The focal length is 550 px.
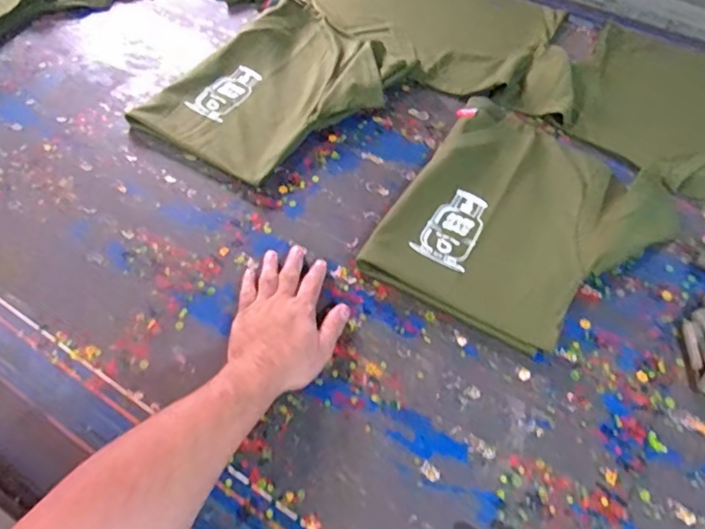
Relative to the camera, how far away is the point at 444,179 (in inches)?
30.15

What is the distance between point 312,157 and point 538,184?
0.326m

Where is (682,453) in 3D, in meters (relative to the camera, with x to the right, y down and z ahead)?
(0.344, 0.196, 0.591)

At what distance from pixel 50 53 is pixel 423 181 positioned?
688 mm

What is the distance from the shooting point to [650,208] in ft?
2.338

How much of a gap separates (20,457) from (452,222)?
57.4 cm

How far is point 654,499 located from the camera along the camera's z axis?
1.850 ft

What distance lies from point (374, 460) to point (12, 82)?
819 millimetres

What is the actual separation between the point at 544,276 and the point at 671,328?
15.9 centimetres

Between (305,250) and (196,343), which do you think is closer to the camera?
(196,343)

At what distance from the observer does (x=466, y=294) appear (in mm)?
680

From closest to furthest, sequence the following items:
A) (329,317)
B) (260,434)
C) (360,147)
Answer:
(260,434), (329,317), (360,147)

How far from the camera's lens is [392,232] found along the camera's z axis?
0.714 meters

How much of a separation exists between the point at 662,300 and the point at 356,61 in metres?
0.566

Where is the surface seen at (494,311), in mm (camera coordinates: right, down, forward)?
(171, 55, 668)

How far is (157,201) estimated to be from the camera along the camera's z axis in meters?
0.746

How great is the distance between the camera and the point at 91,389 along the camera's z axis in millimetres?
599

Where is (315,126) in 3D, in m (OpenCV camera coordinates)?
(-0.057, -0.211, 0.819)

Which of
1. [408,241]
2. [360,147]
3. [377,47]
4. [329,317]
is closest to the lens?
[329,317]

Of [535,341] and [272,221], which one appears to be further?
[272,221]

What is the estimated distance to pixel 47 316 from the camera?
0.643 m

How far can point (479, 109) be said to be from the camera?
0.829 m

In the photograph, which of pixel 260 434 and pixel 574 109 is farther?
pixel 574 109
